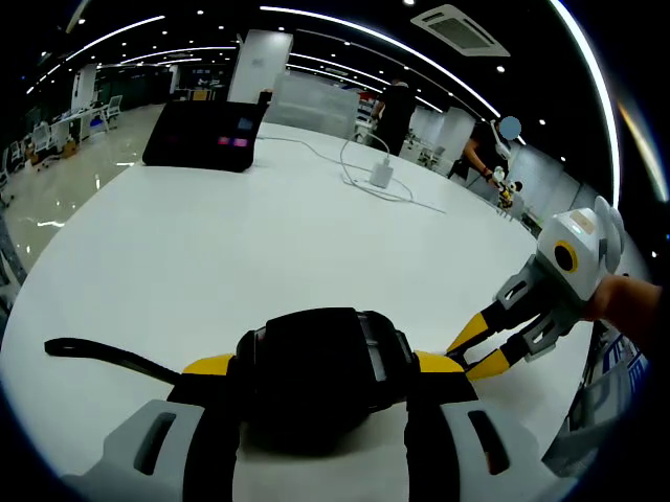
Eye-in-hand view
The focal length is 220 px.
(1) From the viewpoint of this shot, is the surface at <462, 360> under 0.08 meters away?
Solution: no
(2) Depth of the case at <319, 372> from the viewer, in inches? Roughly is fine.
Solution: 3 inches
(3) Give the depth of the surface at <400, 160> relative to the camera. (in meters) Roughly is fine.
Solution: 1.01 meters
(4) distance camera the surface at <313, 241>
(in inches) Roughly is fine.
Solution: 11 inches
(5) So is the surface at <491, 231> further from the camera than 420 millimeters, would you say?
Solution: yes
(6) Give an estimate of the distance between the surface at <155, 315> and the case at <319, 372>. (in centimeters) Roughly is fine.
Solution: 15 centimeters
